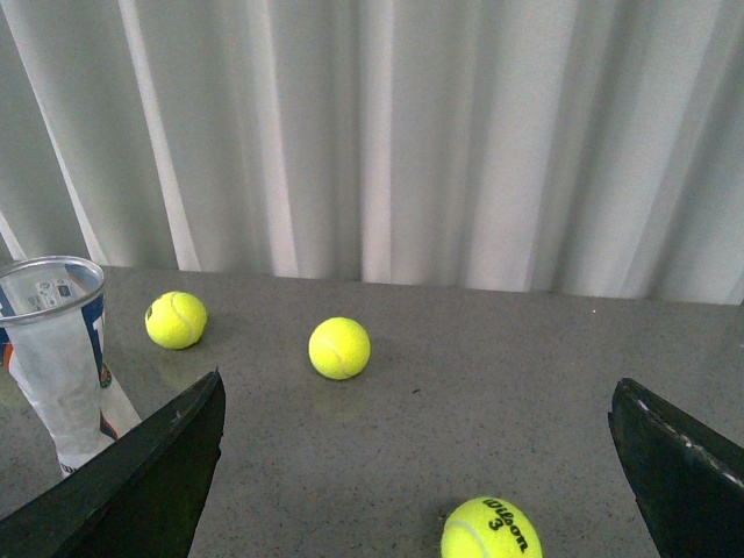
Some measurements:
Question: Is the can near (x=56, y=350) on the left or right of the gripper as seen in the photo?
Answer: For the can near (x=56, y=350), it's left.

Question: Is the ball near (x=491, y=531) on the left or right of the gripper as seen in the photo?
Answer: For the ball near (x=491, y=531), it's right.

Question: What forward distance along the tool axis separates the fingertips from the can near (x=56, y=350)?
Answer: Approximately 0.131 meters.

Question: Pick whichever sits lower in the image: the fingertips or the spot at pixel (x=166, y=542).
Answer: The spot at pixel (x=166, y=542) is lower in the image.

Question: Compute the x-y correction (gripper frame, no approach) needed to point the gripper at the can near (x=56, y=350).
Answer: Go 0.189 meters left and 0.094 meters down.

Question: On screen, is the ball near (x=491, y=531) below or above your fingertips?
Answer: In the picture, the ball near (x=491, y=531) is below the fingertips.

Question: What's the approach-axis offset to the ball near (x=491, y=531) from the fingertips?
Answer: 0.109 meters in the pointing direction.

